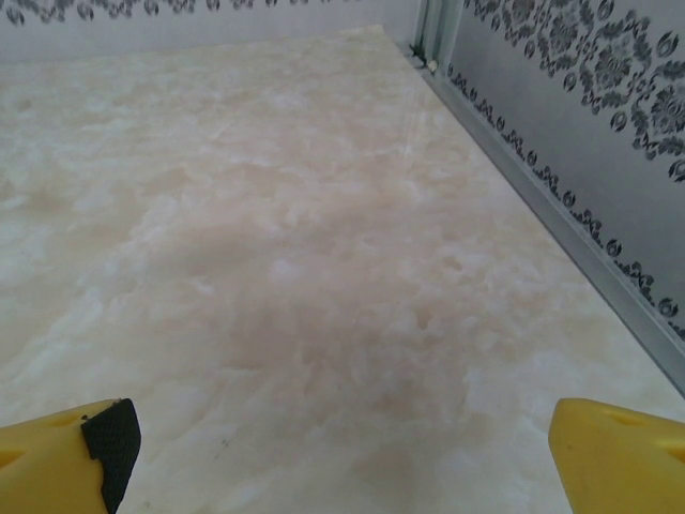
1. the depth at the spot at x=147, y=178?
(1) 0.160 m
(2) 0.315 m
(2) 0.315 m
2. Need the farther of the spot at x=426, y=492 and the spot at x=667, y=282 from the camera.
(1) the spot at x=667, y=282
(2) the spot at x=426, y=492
(1) the spot at x=667, y=282
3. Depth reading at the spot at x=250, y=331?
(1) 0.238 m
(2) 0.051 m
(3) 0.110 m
(1) 0.238 m
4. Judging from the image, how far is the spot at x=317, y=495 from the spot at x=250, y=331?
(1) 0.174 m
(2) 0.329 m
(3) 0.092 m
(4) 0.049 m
(3) 0.092 m
